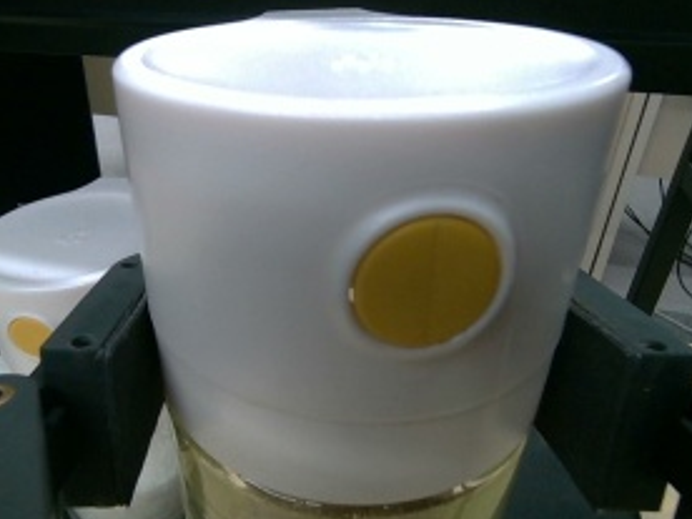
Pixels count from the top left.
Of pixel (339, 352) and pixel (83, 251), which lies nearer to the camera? Pixel (339, 352)
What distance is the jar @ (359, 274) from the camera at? Approx. 4.6 centimetres
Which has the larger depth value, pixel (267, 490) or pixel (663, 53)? Pixel (663, 53)
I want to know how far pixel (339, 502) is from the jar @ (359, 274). Approx. 3.1 centimetres
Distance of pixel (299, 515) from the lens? Approx. 6.4 centimetres
